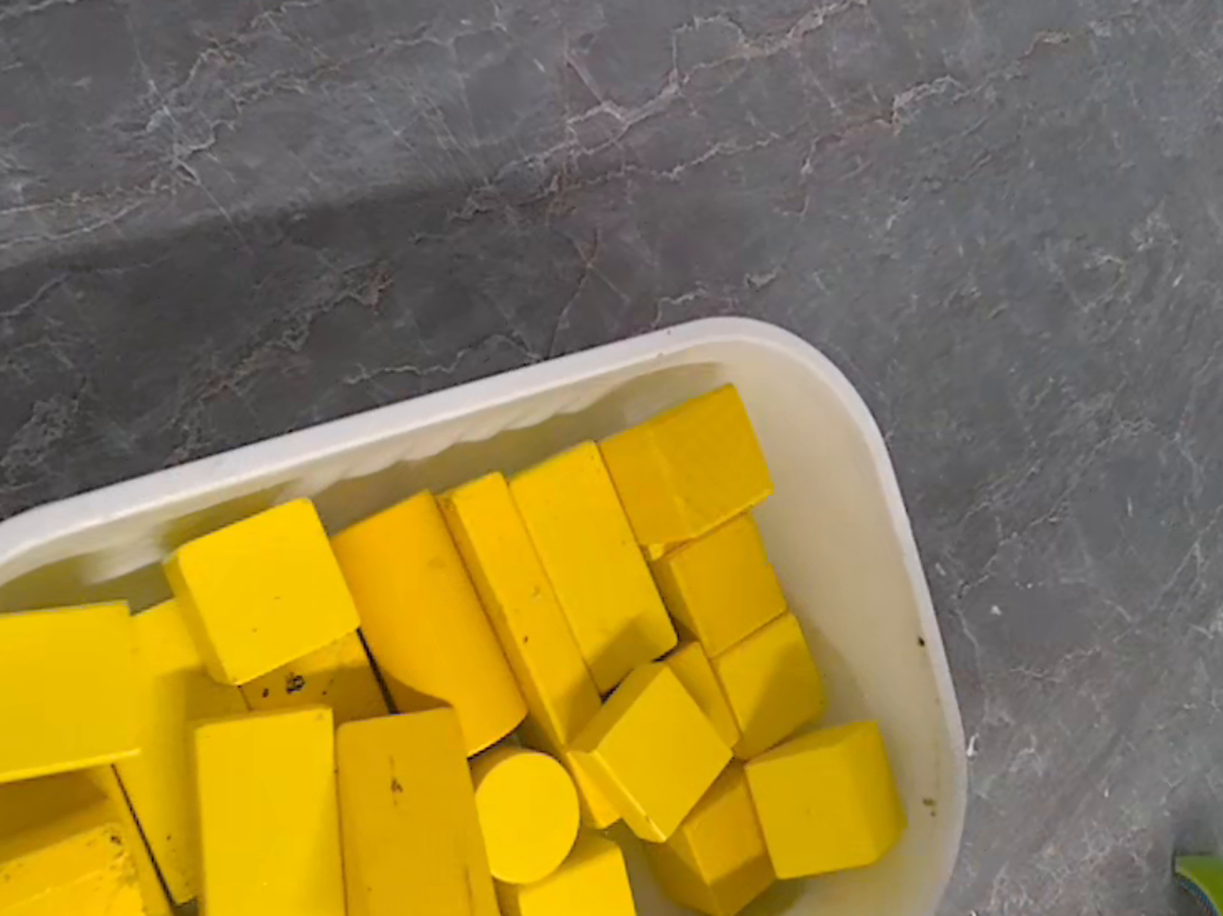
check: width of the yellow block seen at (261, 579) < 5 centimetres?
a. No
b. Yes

b

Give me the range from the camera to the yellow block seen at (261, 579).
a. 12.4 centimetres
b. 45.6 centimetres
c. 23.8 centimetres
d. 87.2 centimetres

c

